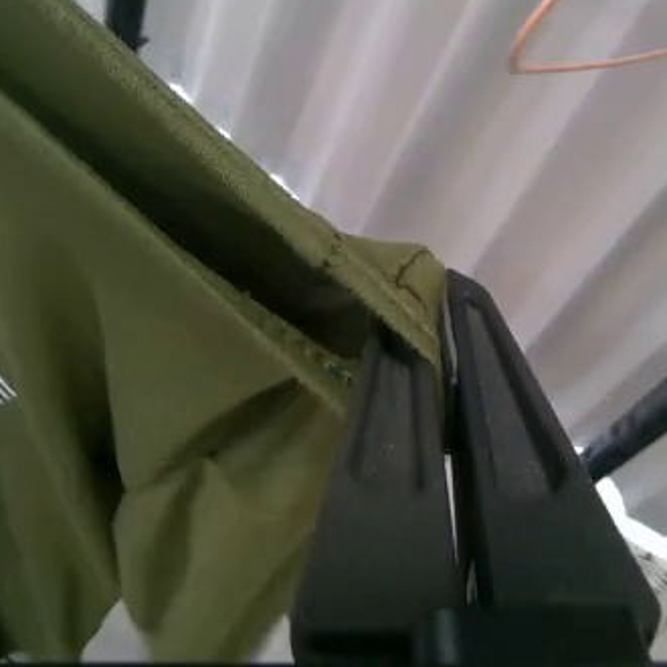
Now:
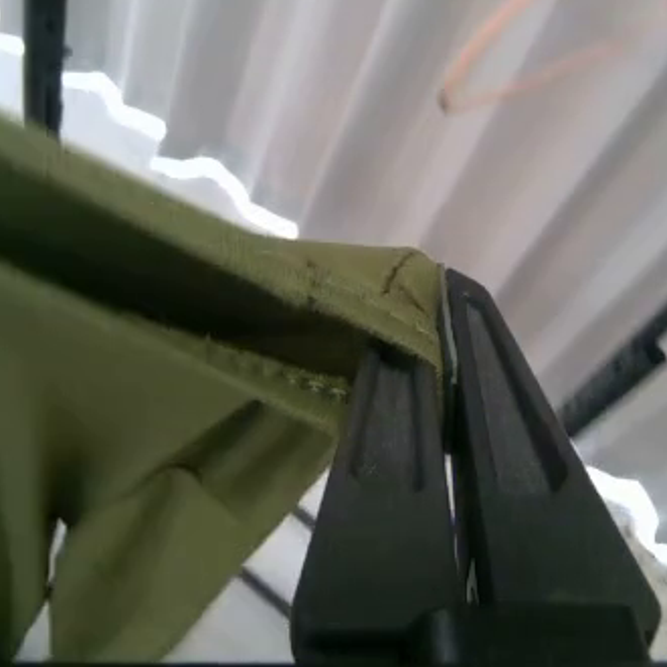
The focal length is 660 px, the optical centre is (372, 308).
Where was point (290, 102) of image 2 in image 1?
[355, 116]
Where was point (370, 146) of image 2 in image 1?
[432, 164]
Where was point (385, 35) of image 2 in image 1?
[455, 53]
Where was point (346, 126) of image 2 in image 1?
[409, 142]
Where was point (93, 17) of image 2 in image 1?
[175, 25]
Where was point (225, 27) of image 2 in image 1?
[299, 39]
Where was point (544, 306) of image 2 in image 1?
[598, 340]
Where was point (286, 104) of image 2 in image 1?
[351, 117]
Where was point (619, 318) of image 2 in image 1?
out of view
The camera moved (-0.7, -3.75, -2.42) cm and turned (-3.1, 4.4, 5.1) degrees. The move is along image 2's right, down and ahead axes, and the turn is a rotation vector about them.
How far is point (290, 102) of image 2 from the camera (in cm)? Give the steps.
Same point in image 1: (355, 116)
Lens distortion: small
With the camera's turn undone = (355, 116) rotated by (3.1, -4.4, -5.1) degrees = (284, 80)
Disparity in y = 80 - 102 = -22 px
Pixels from centre = 80 - 308 = -228 px
Depth = (focal length * move down - pixels from centre * move ahead) / disparity = (660 * (-3.75) - (-228) * (-2.42)) / (-22) = (-2475 - 551.76) / (-22) = -3026.76 / (-22) = 137.6 cm
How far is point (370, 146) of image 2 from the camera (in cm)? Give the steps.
Same point in image 1: (432, 164)
Lens distortion: small
With the camera's turn undone = (432, 164) rotated by (3.1, -4.4, -5.1) degrees = (367, 124)
Disparity in y = 124 - 146 = -22 px
Pixels from centre = 124 - 308 = -184 px
Depth = (focal length * move down - pixels from centre * move ahead) / disparity = (660 * (-3.75) - (-184) * (-2.42)) / (-22) = (-2475 - 445.28) / (-22) = -2920.28 / (-22) = 132.7 cm
